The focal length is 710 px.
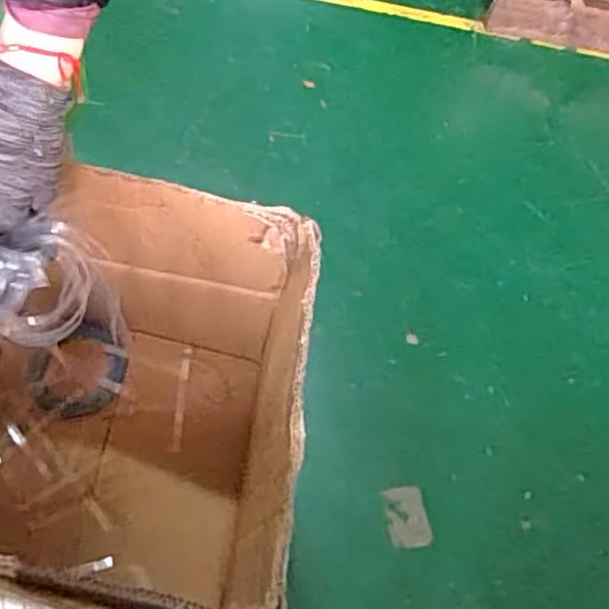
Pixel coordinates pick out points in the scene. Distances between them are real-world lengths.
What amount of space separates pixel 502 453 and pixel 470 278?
29.5 centimetres

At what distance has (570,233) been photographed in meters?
1.467

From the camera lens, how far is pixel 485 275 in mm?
1345

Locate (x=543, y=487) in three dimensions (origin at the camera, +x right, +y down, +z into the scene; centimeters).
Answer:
(35.0, 26.1, 122.4)

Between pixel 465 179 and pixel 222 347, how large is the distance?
0.808m

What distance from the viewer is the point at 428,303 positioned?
4.272 feet

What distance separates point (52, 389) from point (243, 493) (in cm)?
22.9

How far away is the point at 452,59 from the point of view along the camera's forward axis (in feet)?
5.243

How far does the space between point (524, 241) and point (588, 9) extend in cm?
56.3

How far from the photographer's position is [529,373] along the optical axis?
1.294 meters

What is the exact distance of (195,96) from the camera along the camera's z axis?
1440 millimetres

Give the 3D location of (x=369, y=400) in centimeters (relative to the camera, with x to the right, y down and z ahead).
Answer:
(9.7, 14.5, 123.3)

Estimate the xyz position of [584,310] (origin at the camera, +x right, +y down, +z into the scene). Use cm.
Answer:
(47.9, -0.3, 136.4)

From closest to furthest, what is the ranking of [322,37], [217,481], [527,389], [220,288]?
[220,288]
[217,481]
[527,389]
[322,37]

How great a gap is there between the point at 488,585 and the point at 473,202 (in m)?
0.645

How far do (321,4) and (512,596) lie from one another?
1163mm

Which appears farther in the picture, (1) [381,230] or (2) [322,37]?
(2) [322,37]

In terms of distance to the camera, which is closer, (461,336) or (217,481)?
(217,481)

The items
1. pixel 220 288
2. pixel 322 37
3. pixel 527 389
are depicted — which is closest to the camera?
pixel 220 288

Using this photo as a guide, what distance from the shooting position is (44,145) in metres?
0.396

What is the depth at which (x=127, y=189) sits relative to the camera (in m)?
0.562

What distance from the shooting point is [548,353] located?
1316 millimetres
